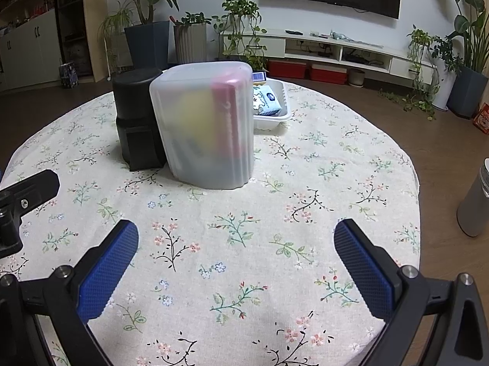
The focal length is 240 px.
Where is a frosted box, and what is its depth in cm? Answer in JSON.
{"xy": [205, 124], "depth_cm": 22.9}
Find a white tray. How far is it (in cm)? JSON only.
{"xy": [272, 120], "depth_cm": 35.0}
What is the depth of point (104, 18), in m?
1.969
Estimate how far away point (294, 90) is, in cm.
52.8
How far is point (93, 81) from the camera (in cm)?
216.4
